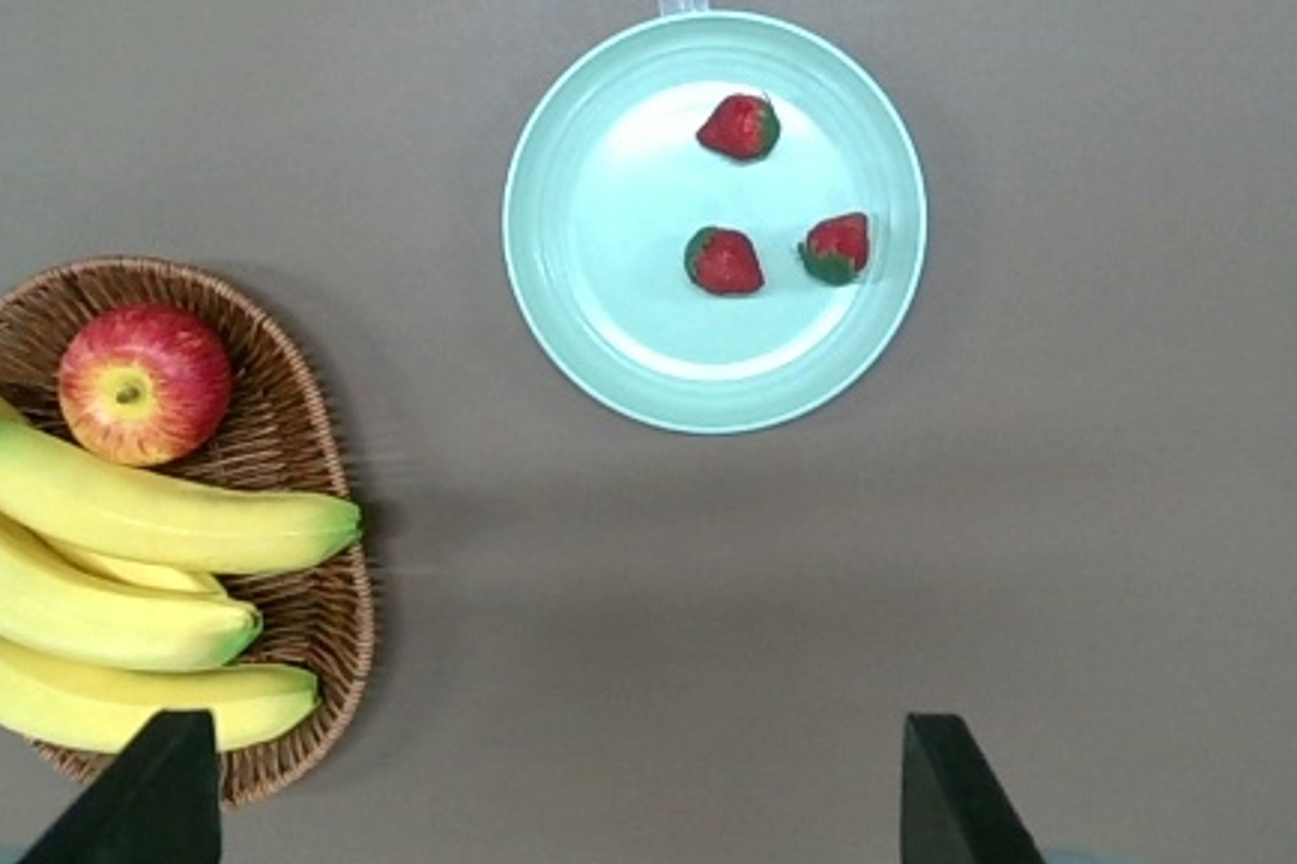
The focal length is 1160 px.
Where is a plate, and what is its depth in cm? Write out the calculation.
Position in the image: (614, 210)
Opposite edges: (566, 73), (866, 373)
Apparent size = √((866 - 566)² + (373 - 73)²) = 424 px
True size ≈ 20.0 cm
Depth = focal length × true size / apparent size = 1160 × 20.0 / 424 = 54.7 cm
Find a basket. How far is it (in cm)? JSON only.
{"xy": [306, 423], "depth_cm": 56.0}
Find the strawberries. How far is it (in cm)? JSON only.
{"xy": [718, 258], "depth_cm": 53.3}
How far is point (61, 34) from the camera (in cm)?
58.1
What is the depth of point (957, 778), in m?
0.129
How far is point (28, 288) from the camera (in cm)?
55.2
